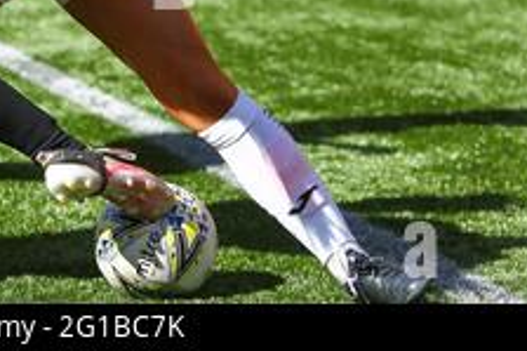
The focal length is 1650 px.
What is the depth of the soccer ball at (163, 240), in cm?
405.1
